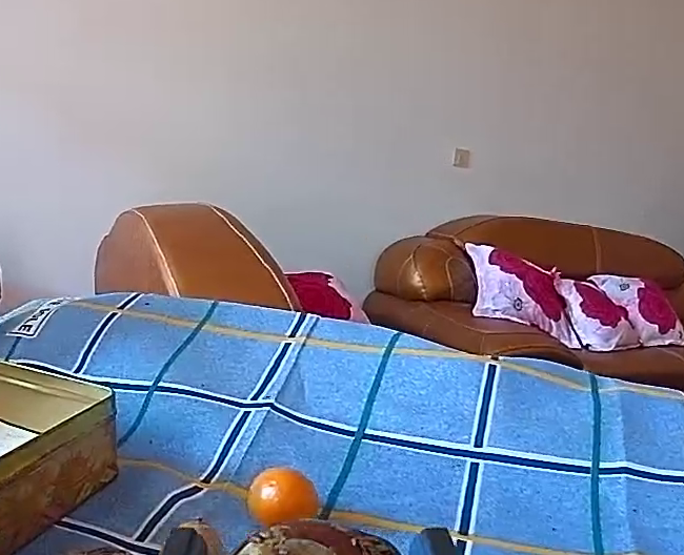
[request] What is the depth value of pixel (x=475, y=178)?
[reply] The depth is 10.0 feet.
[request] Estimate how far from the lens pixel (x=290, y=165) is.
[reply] I'd estimate 8.9 feet.
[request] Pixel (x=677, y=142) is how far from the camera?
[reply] Its depth is about 11.7 feet.
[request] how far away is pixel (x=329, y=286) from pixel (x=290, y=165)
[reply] About 2.4 feet apart.
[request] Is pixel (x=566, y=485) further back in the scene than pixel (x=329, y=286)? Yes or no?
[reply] no
